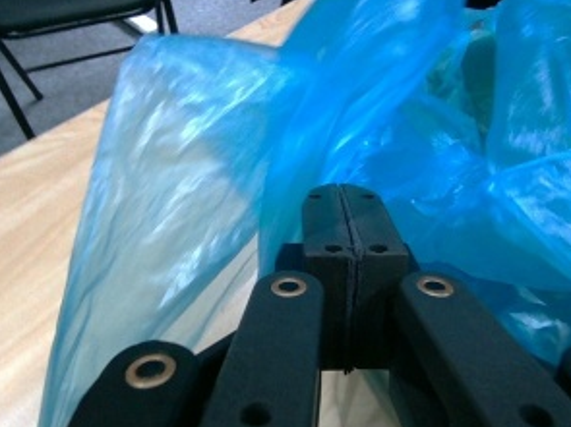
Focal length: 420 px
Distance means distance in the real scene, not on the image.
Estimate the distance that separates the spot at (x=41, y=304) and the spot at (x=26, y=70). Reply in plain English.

That's roughly 1207 mm.

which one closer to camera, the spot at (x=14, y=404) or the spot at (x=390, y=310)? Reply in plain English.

The spot at (x=390, y=310), it seems.

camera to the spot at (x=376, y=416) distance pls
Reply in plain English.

I'd estimate 268 mm.

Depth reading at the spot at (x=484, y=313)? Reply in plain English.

Close to 64 mm.

